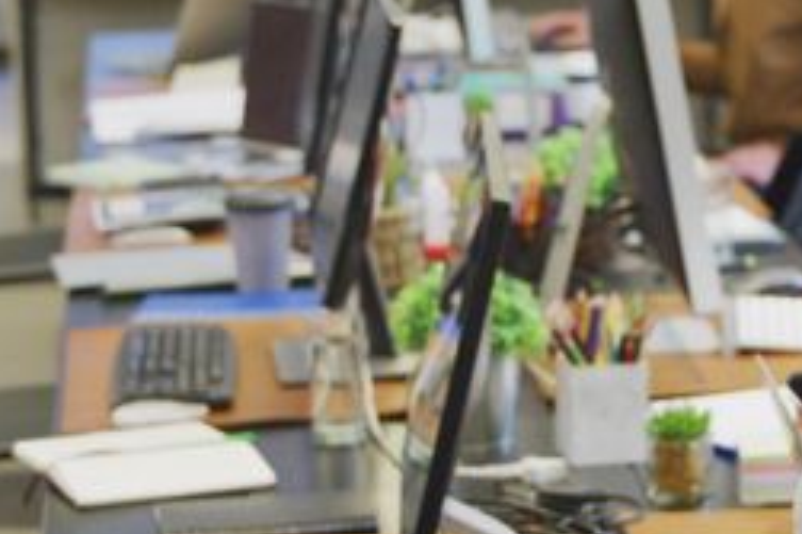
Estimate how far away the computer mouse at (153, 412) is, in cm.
383.2
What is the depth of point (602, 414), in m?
3.482
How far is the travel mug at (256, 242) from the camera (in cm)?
458.6
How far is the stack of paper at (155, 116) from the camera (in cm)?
628.5
